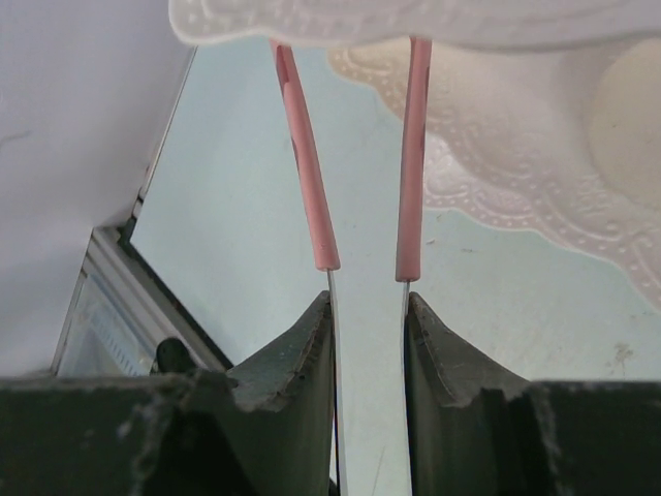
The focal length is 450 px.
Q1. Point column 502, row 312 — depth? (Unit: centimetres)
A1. About 31.5 centimetres

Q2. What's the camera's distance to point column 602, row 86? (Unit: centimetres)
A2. About 13.9 centimetres

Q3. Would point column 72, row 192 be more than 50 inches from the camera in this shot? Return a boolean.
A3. False

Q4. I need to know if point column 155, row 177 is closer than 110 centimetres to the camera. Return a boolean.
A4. True

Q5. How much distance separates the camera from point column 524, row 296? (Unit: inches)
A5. About 12.0 inches

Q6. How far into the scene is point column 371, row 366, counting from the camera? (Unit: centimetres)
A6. About 38.9 centimetres

